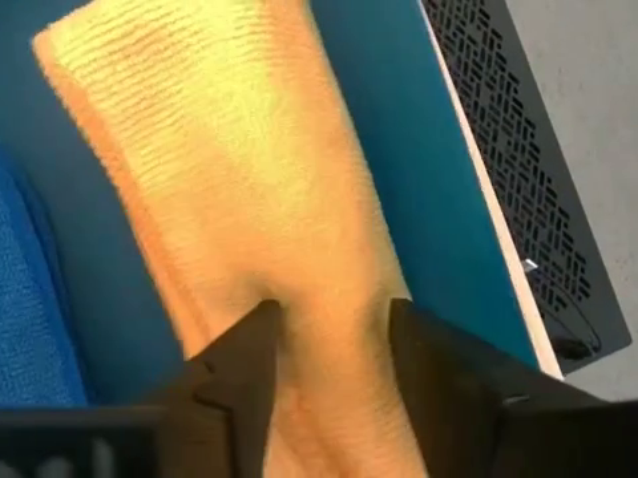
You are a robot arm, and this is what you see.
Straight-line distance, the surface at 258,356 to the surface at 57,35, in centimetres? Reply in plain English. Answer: ~8.2 cm
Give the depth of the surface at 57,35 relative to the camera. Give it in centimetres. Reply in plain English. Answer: Its depth is about 9.0 cm.
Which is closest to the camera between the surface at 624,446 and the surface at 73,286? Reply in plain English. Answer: Should be the surface at 624,446.
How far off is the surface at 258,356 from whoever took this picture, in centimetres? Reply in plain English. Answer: 7.5 cm.
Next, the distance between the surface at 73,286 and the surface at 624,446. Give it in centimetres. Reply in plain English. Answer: It's about 13.4 cm.
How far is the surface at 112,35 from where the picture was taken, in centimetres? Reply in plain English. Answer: It's 9.1 cm away.
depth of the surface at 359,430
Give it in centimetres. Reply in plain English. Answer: The depth is 10.0 cm.
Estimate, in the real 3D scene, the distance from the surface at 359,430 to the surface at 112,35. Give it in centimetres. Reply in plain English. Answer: Straight line: 10.5 cm.
